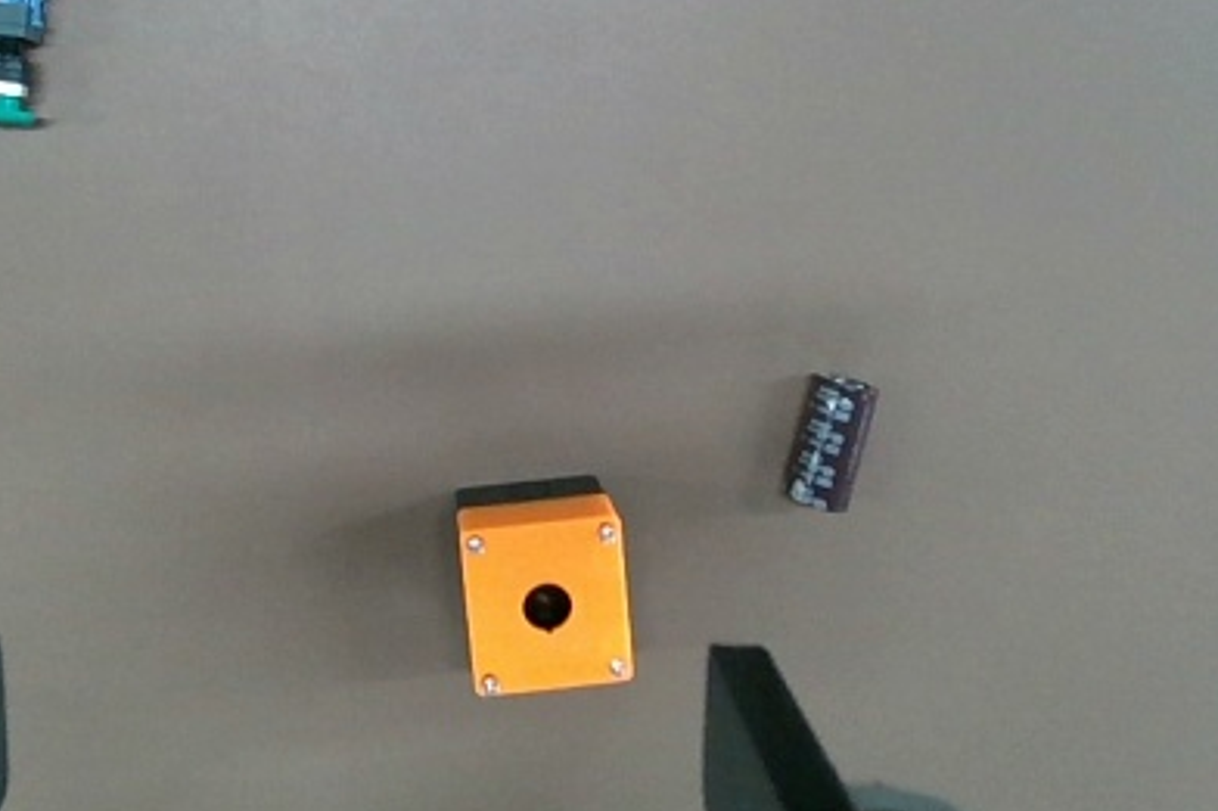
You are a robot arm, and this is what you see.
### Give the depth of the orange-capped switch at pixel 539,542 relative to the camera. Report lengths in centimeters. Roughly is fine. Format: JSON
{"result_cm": 53}

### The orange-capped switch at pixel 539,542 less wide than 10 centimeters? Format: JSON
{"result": true}

